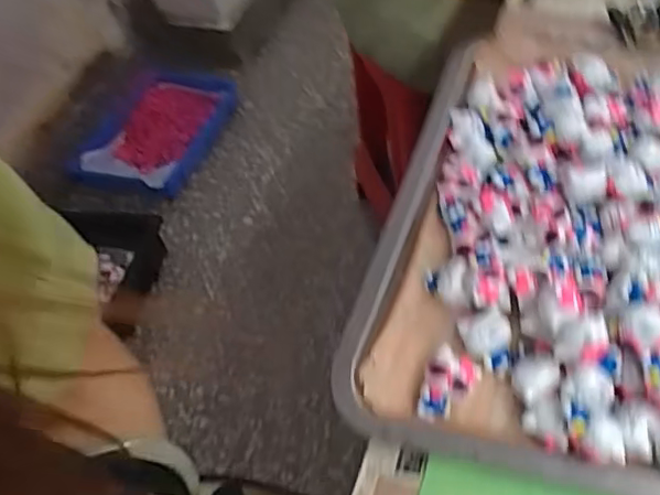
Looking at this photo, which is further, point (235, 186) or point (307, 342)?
point (235, 186)

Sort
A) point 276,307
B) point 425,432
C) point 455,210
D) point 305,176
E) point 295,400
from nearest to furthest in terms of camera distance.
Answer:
point 425,432 → point 455,210 → point 295,400 → point 276,307 → point 305,176

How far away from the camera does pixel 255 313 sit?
1.373m

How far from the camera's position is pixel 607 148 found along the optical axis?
35.8 cm

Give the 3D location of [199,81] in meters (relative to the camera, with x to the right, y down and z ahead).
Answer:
(-0.336, -0.457, 1.900)

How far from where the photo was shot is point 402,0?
846 mm

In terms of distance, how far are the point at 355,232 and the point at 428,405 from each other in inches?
47.09

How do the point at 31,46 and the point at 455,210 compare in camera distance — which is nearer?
the point at 455,210

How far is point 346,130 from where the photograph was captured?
5.628 ft

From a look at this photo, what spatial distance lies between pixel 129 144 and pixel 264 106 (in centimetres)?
36.0

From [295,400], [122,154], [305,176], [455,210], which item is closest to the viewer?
[455,210]

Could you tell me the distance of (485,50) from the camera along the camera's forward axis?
0.457 m

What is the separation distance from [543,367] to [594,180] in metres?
0.120

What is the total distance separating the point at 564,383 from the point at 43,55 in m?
1.951

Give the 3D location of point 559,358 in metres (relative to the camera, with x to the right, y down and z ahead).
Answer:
(0.110, 0.054, 0.293)

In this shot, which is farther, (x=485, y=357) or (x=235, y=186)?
(x=235, y=186)

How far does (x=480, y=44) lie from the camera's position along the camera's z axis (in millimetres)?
454

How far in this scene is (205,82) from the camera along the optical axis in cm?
188.9

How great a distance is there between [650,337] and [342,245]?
1.202m

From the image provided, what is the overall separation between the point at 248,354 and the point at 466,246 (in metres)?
0.996

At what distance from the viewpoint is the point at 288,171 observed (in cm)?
165.2

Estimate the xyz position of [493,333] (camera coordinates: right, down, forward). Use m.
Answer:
(0.086, 0.045, 0.326)

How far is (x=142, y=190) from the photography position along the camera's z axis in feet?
5.334
